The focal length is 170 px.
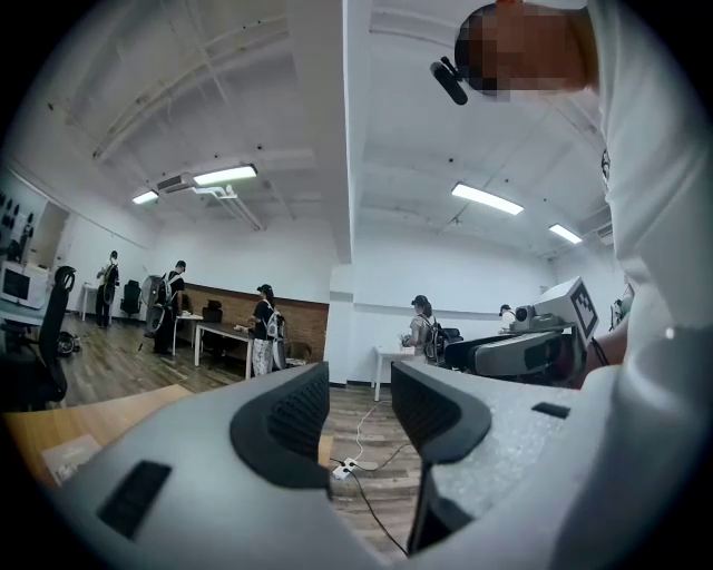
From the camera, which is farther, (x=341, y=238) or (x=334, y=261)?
(x=334, y=261)

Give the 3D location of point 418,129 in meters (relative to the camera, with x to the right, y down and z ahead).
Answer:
(0.718, -1.864, 1.582)

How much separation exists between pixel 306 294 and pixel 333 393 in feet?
5.758

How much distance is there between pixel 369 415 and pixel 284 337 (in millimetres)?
1606

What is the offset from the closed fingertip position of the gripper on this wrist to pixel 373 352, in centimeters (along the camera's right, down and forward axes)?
(24.3, 121.8, 275.4)

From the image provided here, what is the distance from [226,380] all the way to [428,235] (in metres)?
4.425

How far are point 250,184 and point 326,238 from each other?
177.2cm

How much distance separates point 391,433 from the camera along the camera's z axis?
1.416 metres

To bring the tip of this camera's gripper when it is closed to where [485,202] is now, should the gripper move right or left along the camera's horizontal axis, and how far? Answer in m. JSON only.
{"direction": "right", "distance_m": 1.669}

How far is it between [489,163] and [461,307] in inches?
103.04

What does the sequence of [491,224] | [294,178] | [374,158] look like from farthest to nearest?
1. [491,224]
2. [294,178]
3. [374,158]

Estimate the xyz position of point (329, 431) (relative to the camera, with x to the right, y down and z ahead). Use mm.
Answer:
(-316, 1562, 1390)

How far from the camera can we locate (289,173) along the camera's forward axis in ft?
7.452

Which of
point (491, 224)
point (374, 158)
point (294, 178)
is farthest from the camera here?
point (491, 224)

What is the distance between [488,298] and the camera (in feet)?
10.339

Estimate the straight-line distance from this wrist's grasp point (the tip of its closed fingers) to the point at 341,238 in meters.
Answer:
2.014

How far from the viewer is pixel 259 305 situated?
7.002 feet

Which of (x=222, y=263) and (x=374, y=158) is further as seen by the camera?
(x=222, y=263)

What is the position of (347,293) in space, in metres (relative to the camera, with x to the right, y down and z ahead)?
(-0.214, 0.204, 2.835)

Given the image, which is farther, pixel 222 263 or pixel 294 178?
pixel 222 263

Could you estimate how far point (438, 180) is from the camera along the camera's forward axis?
221.8 cm

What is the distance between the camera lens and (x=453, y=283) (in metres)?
3.161

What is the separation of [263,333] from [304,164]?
8.206ft

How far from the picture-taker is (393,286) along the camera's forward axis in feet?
10.131

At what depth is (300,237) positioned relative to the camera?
125.72 inches

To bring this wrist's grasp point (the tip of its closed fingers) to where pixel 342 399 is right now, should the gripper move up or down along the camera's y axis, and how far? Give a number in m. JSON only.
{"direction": "down", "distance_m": 1.683}

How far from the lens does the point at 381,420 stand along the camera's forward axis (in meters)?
1.685
